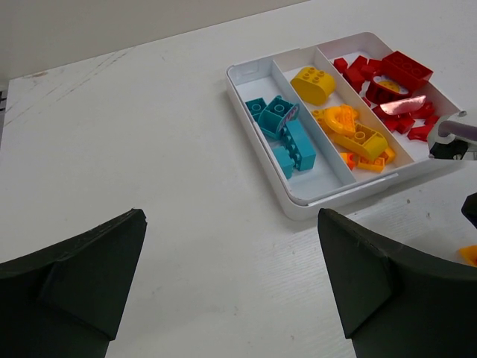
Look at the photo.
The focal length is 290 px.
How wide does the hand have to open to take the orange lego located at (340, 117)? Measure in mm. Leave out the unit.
42

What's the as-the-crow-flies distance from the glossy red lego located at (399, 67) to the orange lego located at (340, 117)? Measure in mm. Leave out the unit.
125

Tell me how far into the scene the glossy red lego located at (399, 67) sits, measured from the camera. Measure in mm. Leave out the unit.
417

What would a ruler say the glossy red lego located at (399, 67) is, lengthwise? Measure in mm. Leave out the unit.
70

